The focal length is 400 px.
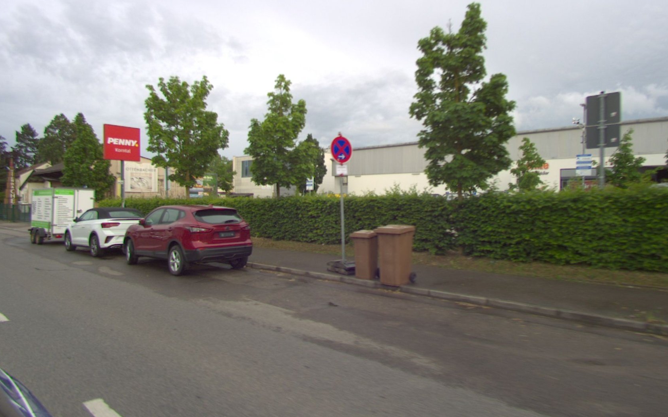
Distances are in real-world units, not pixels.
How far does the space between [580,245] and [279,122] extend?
1006cm

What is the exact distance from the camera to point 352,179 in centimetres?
5653

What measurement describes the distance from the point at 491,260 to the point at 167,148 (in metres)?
15.9

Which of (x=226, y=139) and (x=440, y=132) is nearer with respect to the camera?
(x=440, y=132)

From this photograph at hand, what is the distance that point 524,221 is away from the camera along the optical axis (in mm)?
8577

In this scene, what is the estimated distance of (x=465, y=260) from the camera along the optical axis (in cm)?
918

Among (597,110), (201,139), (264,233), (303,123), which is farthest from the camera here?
(201,139)

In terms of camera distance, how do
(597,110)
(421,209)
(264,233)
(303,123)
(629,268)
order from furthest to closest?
1. (303,123)
2. (264,233)
3. (421,209)
4. (597,110)
5. (629,268)

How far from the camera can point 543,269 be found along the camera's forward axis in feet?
26.6

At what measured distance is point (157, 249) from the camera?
9496 millimetres

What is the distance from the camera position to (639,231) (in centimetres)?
726

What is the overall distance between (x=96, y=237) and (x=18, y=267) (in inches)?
88.3

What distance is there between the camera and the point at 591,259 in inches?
309

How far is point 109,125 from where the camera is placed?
23.2 m

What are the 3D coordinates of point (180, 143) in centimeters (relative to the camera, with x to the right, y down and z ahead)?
(-748, -310, 1925)

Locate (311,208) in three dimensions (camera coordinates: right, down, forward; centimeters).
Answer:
(-71, -1, 1275)

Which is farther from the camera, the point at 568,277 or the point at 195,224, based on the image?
the point at 195,224

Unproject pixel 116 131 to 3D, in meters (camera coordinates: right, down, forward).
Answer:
(-12.95, -4.48, 23.50)

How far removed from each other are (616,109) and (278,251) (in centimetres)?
915

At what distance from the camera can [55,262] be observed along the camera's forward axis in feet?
36.2

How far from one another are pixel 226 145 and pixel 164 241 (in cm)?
1169

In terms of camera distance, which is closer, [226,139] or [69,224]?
[69,224]

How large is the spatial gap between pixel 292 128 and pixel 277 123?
2.24 ft
